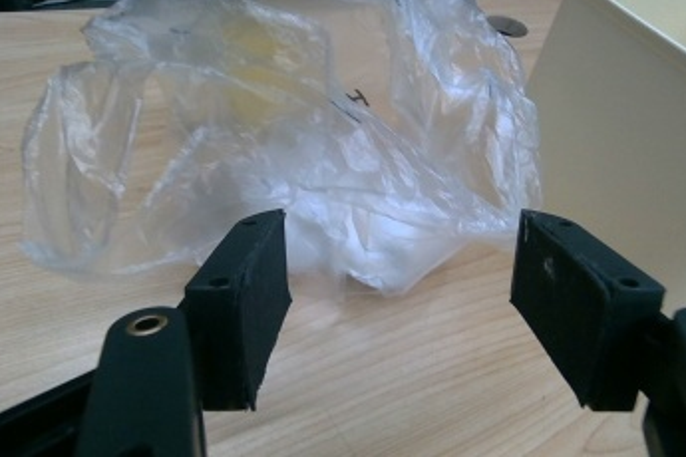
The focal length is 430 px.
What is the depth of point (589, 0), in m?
0.193
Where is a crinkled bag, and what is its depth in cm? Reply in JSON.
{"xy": [333, 88], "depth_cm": 15.7}
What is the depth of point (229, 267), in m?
0.076
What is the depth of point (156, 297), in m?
0.224
